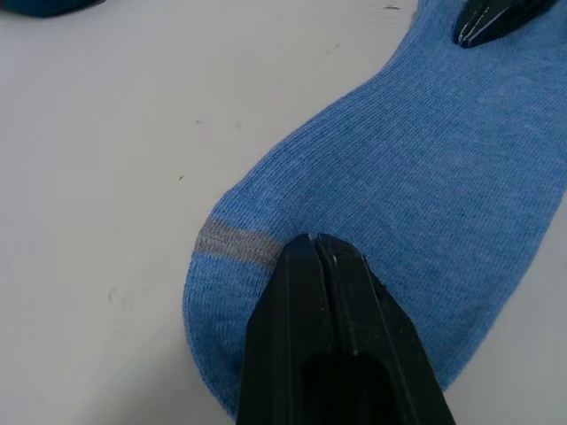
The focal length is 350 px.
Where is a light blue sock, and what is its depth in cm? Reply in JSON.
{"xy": [434, 168], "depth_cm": 11.0}
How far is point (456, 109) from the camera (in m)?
0.12
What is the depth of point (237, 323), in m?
0.08
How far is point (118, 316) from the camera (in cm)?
9.9
